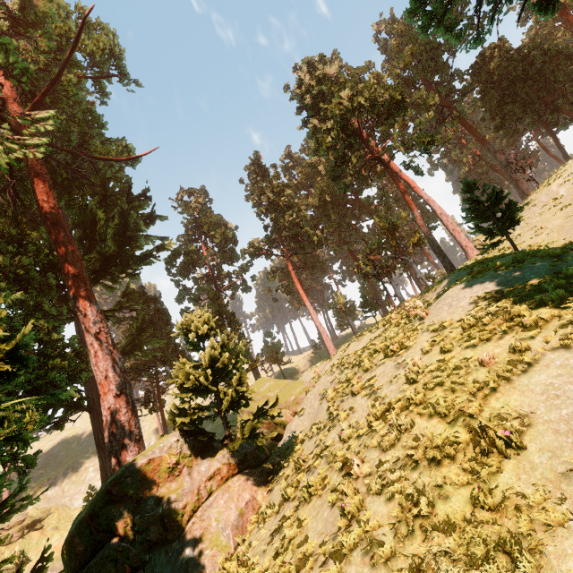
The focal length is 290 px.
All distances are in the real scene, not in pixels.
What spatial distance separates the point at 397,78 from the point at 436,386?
50.1m

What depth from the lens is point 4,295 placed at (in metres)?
6.38

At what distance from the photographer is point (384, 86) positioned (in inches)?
857

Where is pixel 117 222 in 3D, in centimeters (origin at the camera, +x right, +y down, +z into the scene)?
(-1463, -555, 2483)

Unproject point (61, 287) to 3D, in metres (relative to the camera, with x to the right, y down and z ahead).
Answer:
(-19.84, 0.12, 25.25)

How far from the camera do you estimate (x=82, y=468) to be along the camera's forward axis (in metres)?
55.3

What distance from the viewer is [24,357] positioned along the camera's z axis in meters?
6.34

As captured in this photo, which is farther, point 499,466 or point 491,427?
point 491,427

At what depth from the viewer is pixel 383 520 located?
16.6 ft

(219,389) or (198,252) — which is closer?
(219,389)

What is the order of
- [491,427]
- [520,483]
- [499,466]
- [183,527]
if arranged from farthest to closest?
1. [183,527]
2. [491,427]
3. [499,466]
4. [520,483]

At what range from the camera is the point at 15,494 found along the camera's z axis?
48.2ft

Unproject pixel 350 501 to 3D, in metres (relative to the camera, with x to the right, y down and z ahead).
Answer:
(1.26, 4.25, 5.66)

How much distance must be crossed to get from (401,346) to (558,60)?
5752 centimetres

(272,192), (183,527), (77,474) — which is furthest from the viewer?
(77,474)

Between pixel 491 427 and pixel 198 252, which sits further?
pixel 198 252

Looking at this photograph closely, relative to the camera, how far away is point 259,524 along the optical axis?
30.7 ft

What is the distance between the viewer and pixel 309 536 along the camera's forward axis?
6.45 m

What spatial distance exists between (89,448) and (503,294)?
79970mm

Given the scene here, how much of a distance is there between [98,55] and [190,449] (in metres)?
32.6

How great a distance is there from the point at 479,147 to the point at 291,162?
148 feet

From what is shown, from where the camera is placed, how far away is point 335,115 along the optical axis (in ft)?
71.9

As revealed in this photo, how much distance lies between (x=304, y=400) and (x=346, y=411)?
7435mm
